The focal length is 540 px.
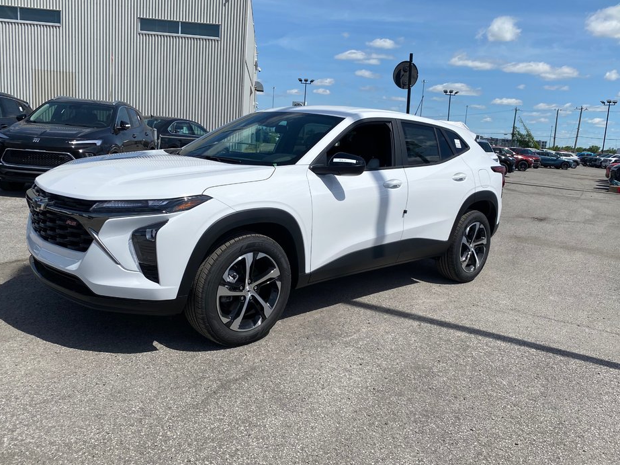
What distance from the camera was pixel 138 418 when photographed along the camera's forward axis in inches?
111

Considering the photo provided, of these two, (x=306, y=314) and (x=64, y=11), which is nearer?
(x=306, y=314)

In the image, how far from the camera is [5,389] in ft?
9.79

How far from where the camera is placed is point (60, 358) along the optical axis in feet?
11.1

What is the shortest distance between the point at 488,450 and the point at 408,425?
42 centimetres

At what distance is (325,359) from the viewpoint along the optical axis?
3.68 m

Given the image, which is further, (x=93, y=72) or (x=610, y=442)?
(x=93, y=72)

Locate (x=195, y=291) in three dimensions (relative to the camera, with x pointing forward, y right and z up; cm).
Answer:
(343, -73, -37)

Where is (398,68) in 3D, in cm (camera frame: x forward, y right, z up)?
(974, 160, 297)

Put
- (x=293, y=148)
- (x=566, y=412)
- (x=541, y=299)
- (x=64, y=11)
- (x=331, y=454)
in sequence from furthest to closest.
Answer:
(x=64, y=11)
(x=541, y=299)
(x=293, y=148)
(x=566, y=412)
(x=331, y=454)

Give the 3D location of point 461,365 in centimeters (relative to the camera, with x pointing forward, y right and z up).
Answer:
(373, 104, -91)

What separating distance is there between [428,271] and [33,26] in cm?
2495

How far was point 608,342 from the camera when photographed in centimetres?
437

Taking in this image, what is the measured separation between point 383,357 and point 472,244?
2456mm

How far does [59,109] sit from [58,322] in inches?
270

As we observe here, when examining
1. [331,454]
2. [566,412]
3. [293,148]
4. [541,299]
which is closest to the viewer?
[331,454]

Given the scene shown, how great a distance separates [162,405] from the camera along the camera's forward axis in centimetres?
295

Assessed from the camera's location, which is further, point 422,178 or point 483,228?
point 483,228

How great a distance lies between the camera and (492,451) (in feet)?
9.07

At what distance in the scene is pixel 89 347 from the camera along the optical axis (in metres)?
3.55

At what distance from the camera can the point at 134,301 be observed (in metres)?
3.28

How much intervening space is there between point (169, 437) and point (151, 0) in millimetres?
25642

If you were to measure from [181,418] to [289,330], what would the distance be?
140 cm
